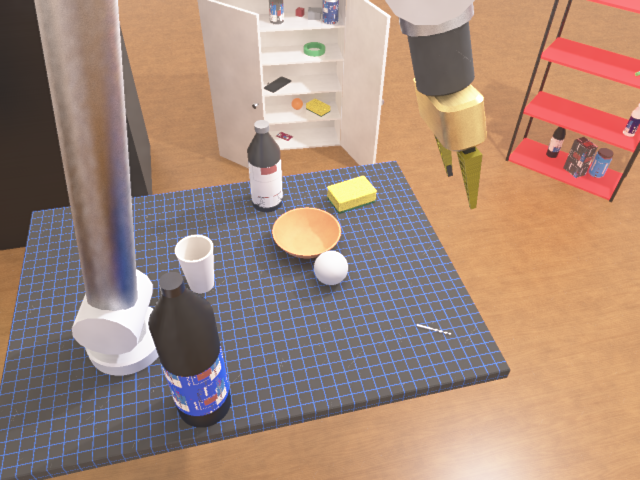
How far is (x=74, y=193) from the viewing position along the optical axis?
0.699 m

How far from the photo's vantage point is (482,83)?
3.514 metres

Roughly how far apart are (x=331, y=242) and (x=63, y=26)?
2.329 ft

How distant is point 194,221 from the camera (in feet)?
4.012

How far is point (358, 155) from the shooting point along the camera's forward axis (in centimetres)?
287.6

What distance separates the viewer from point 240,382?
3.100 ft

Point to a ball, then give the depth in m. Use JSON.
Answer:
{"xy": [330, 267], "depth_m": 1.053}

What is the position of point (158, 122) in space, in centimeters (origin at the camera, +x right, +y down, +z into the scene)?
(-92.4, -67.2, 316.5)

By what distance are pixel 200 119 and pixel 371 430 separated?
206.6 cm

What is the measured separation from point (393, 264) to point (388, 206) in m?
0.179

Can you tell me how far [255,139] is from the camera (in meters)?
1.135

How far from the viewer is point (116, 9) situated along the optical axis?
0.565 m

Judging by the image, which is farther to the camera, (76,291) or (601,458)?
(601,458)

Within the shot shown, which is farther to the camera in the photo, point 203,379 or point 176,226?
point 176,226

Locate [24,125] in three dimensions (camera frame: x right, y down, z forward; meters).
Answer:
(-1.102, -0.427, 2.064)

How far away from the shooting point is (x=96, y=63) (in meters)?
0.575

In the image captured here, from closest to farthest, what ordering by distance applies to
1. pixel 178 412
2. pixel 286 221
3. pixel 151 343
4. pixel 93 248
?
pixel 93 248 → pixel 178 412 → pixel 151 343 → pixel 286 221

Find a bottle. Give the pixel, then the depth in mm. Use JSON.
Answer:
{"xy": [265, 169], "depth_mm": 1160}

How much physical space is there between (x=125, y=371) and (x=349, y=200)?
58.1cm
